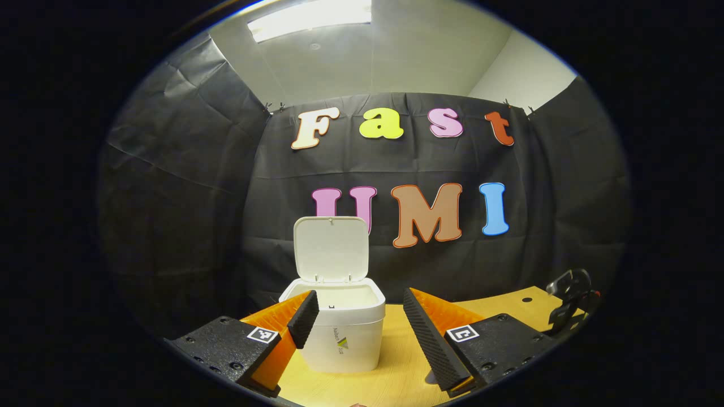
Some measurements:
Which lies at a shorter distance from the camera: the lid located at x=331, y=249 or the spot at x=316, y=85?
The lid located at x=331, y=249.
Measure the straight-line distance from the lid located at x=331, y=249 to the bin located at x=339, y=333. Roughly is fine.
0.24 m.
depth from camera for the bin located at x=339, y=333
Roughly is fine.
0.26 m.
If I drew a straight line from the spot at x=280, y=181 to the spot at x=281, y=271, how long would it be? Roughly is fine.
0.53 m.
How far back from the lens is the spot at x=333, y=193? Roughly is fine.
0.84 m.
Looking at this photo, what's the depth of the spot at x=280, y=181? Roughly is fine.
0.88 m.
How far is the spot at x=333, y=193 from the spot at x=264, y=109? Roughly is fine.
0.81 m.
